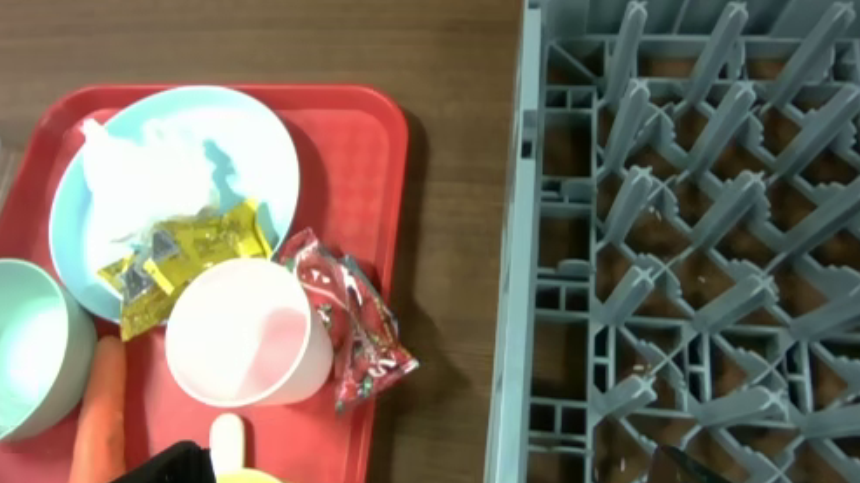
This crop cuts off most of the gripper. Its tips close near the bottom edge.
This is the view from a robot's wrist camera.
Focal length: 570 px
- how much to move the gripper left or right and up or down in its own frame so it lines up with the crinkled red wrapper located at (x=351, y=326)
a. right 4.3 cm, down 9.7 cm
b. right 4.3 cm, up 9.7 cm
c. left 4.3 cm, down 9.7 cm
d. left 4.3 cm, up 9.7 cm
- c.
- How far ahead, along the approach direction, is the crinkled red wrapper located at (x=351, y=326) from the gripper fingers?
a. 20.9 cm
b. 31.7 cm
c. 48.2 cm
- a.
